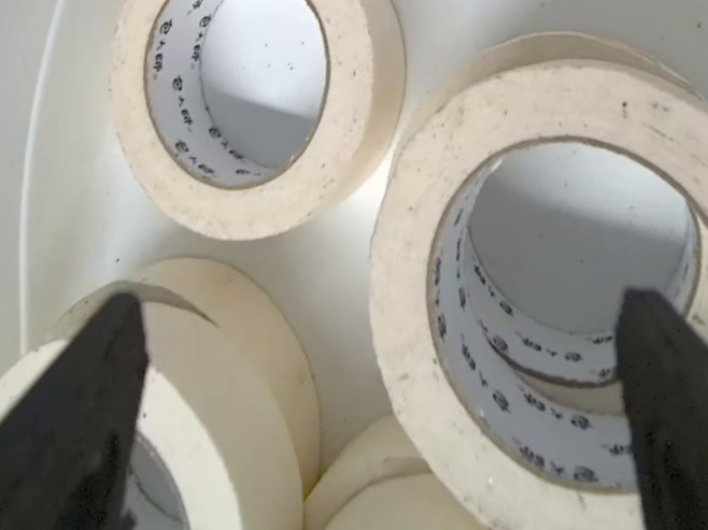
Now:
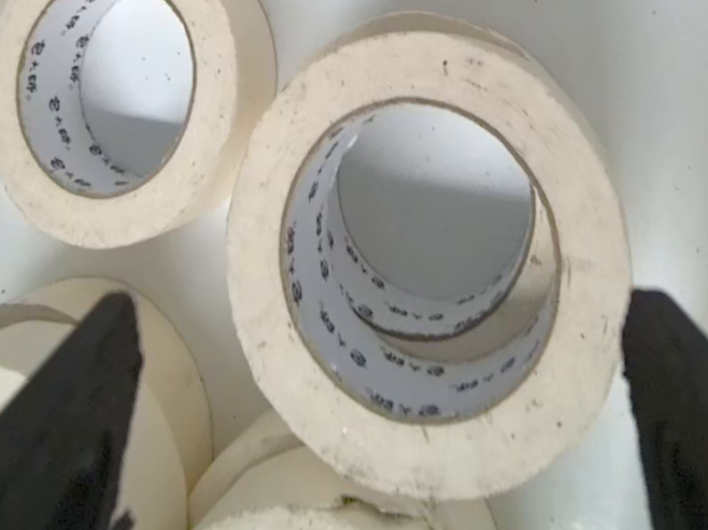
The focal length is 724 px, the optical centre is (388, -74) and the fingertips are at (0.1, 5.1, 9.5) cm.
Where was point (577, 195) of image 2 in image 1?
out of view
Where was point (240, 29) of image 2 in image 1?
[377, 31]
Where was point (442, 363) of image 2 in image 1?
[587, 414]
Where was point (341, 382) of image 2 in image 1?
[488, 429]
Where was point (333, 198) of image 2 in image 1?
[469, 220]
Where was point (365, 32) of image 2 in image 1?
[526, 56]
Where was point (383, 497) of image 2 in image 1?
out of view
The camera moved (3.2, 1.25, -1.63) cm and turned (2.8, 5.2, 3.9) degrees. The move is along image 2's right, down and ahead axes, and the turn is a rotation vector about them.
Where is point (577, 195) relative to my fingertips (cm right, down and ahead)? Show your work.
Match in image 1: out of view, so can't triangulate
Depth by eye: about 19.5 cm
Right of the camera: about 5.1 cm
Down from the camera: about 6.8 cm
Offset = (right, down, depth) - fingertips = (5.1, 6.8, 19.5) - (0.1, 5.1, 9.5) = (5.0, 1.7, 10.0) cm
Would the fingertips close on that exact spot? no
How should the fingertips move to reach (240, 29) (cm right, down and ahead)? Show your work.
Match in image 1: (377, 31)
Lens distortion: small
With the camera's turn undone = (377, 31) rotated by (-2.8, -5.2, -3.9) degrees = (319, 71)
Parallax in x = 319 - 240 = 79 px
Pixels from centre = 319 - 388 = -69 px
Depth = (focal length * move right - pixels from centre * move ahead) / parallax = (724 * 3.2 - (-69) * (-1.63)) / 79 = (2316.8 - 112.47) / 79 = 2204.33 / 79 = 27.9 cm
Right of the camera: about -5.7 cm
Down from the camera: about 3.7 cm
Offset = (right, down, depth) - fingertips = (-5.7, 3.7, 27.9) - (0.1, 5.1, 9.5) = (-5.8, -1.4, 18.4) cm
Would the fingertips close on that exact spot? no
